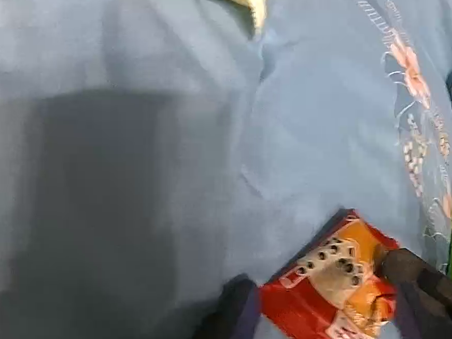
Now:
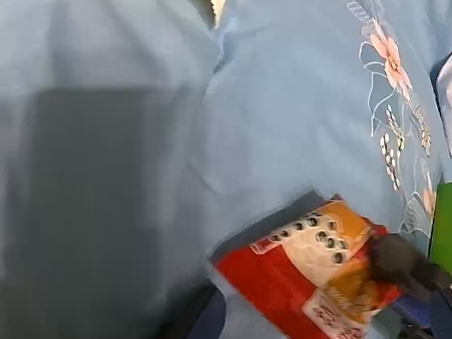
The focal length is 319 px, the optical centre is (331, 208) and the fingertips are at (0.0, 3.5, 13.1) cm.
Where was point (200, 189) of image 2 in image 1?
[250, 196]
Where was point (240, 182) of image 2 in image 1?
[285, 188]
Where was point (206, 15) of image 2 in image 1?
[245, 28]
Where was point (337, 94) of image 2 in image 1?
[364, 104]
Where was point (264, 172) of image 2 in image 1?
[306, 179]
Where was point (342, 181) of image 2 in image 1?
[371, 188]
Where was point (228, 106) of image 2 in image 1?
[272, 116]
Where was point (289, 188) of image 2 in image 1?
[326, 198]
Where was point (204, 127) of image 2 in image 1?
[252, 136]
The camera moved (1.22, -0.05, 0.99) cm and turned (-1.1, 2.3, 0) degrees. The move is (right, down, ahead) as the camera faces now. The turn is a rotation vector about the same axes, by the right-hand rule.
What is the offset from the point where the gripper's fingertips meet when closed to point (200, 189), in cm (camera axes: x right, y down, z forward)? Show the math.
Same point in image 1: (250, 196)
Lens distortion: too large to triangulate
Depth by eye ≈ 11.3 cm
Right of the camera ≈ -4.9 cm
Down from the camera ≈ -0.7 cm
From the fingertips = (right, down, depth) - fingertips = (-4.9, -0.7, 11.3) - (0.0, 3.5, 13.1) = (-4.9, -4.2, -1.8) cm
If I closed now, would that point be between the fingertips? no
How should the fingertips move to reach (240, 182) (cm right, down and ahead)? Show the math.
Same point in image 1: (285, 188)
Lens distortion: small
Without the rotation = (285, 188) rotated by (1.1, -2.3, 0) degrees = (272, 182)
Parallax in x = 272 - 240 = 32 px
Pixels from centre = 272 - 331 = -59 px
Depth = (focal length × move right - pixels from centre × move ahead) / parallax = (319 × 1.22 - (-59) × 0.99) / 32 = (389.18 - (-58.41)) / 32 = 447.59 / 32 = 14.0 cm
Right of the camera = (x - centre x) × depth / focal length = (240 - 331) × 14.0 / 319 = -4.0 cm
Down from the camera = (y - centre y) × depth / focal length = (182 - 208) × 14.0 / 319 = -1.1 cm
From the fingertips = (right, down, depth) - fingertips = (-4.0, -1.1, 14.0) - (0.0, 3.5, 13.1) = (-4.0, -4.6, 0.9) cm
If I closed now, would that point be between the fingertips? no
